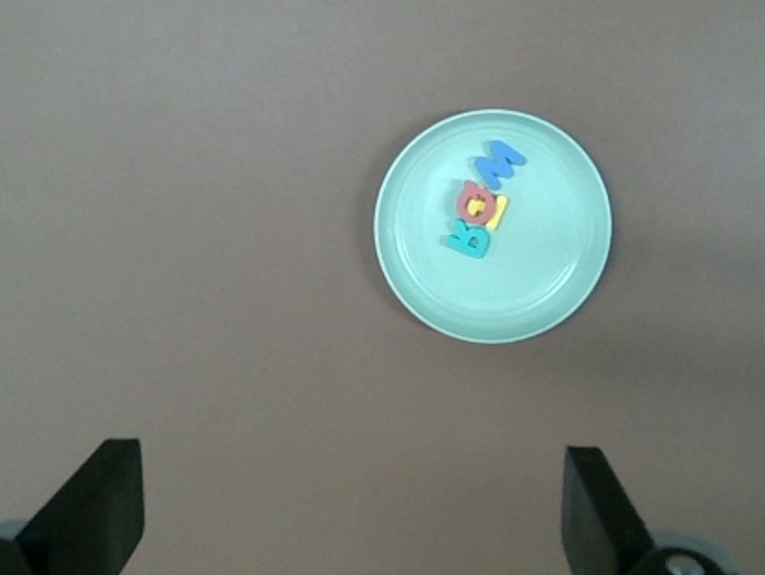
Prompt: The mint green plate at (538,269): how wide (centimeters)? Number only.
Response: 19.8

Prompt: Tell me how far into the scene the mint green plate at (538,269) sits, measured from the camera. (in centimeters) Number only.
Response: 62.4

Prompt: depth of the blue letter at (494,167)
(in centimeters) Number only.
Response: 61.5

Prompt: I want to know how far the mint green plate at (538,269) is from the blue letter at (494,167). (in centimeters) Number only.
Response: 9.7

